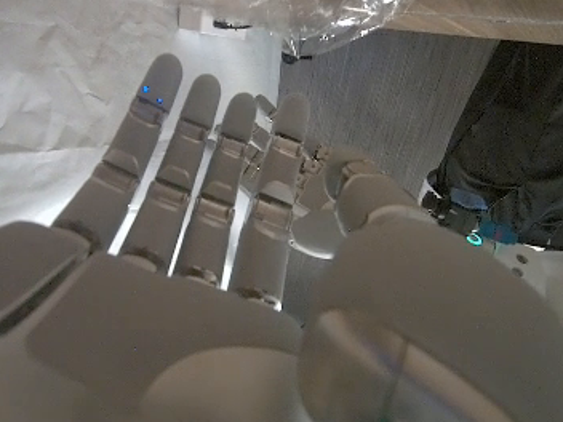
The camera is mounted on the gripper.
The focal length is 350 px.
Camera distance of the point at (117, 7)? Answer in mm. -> It's 580 millimeters away.
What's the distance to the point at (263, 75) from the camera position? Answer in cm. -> It's about 94.0 centimeters away.
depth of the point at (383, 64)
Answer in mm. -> About 1758 millimeters.
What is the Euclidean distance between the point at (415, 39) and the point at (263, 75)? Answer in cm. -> It comes to 104.9 centimeters.
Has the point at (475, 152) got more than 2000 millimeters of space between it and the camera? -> no
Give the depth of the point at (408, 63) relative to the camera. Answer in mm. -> It's 1723 millimeters away.
